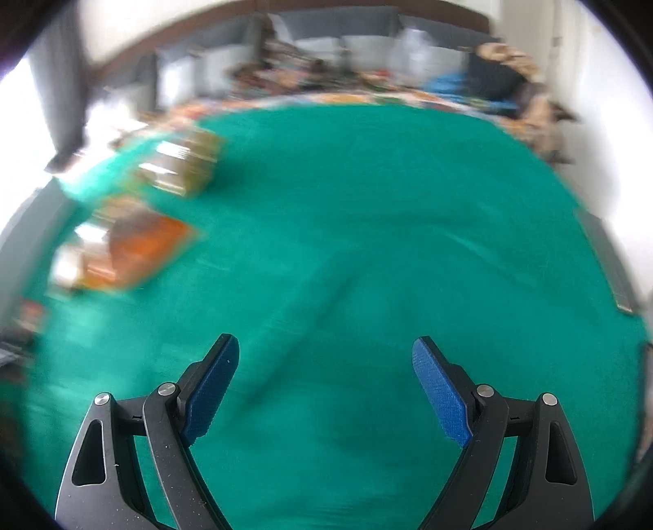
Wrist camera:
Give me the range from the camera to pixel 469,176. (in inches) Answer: 9.4 inches.
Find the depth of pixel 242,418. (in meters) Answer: 0.113 meters.
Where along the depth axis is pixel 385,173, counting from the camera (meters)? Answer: 0.241 meters.
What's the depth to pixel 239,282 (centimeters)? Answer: 16.8 centimeters.
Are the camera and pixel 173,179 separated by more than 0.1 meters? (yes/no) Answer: Yes.
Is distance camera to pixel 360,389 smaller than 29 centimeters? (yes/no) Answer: Yes.
